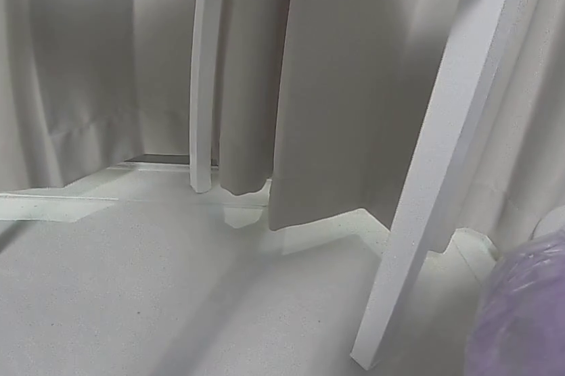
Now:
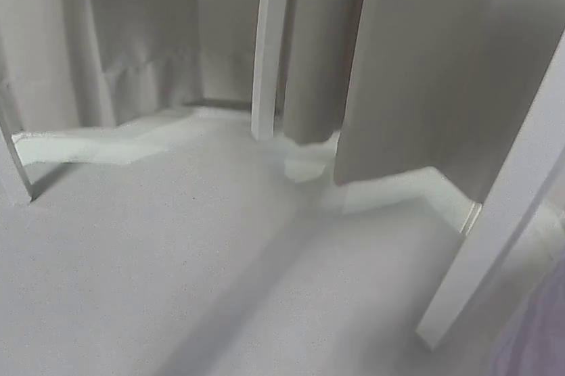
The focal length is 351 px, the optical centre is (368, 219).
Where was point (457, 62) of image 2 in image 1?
[373, 110]
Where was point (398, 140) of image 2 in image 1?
[326, 184]
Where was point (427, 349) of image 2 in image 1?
[363, 371]
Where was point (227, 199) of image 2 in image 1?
[173, 250]
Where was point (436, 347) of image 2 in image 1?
[369, 369]
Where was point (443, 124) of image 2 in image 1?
[367, 166]
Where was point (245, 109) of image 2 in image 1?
[184, 162]
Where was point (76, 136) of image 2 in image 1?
[27, 196]
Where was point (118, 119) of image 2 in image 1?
[65, 178]
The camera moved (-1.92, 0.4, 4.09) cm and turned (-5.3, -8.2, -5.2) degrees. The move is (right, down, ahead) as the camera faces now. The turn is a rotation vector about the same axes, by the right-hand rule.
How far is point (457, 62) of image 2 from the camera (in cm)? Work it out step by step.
Match in image 1: (373, 110)
Lens distortion: too large to triangulate
Depth by eye ~ 37.0 cm
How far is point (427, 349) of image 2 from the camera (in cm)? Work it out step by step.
Match in image 1: (363, 371)
Lens distortion: too large to triangulate
Depth by eye ~ 30.4 cm
